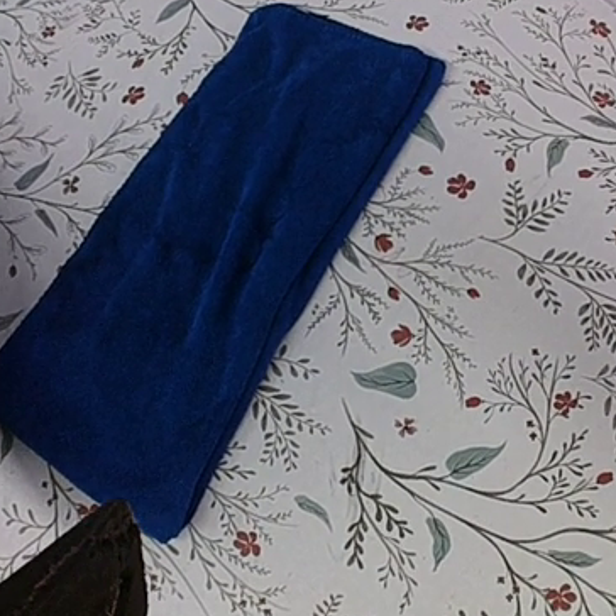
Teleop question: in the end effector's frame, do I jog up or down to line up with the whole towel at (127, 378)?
down

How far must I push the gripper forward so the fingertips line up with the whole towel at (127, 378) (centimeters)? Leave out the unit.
16.2

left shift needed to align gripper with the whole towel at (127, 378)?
yes

